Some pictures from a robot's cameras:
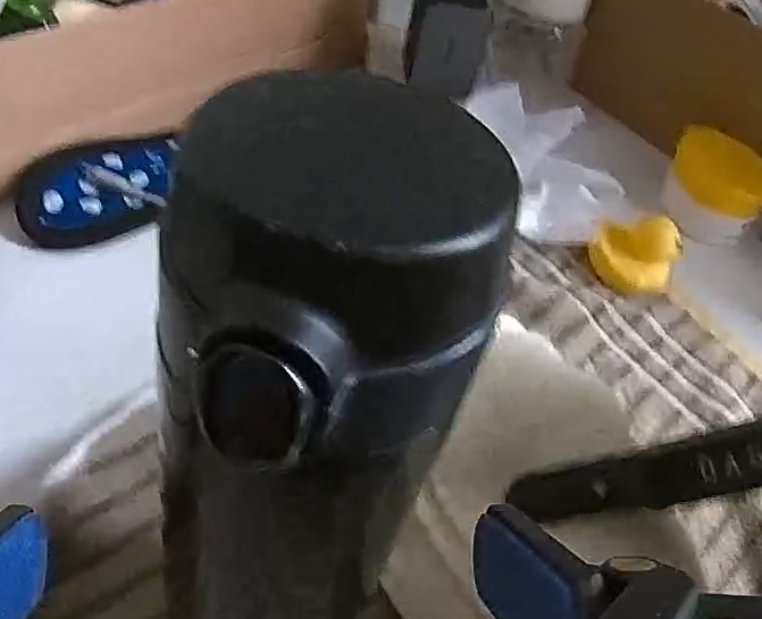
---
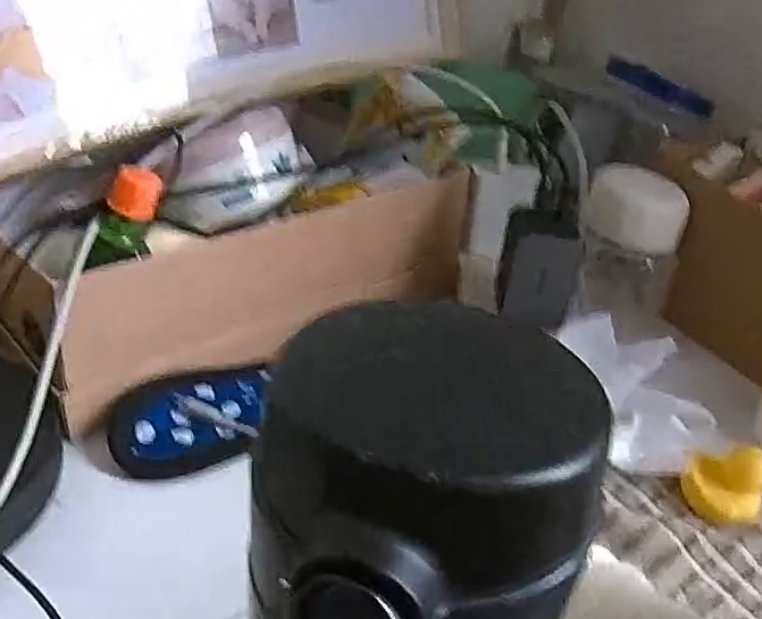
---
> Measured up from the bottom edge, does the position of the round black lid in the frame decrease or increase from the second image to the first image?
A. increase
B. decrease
A. increase
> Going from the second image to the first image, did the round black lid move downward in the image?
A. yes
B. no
B. no
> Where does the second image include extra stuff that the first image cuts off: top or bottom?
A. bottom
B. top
B. top
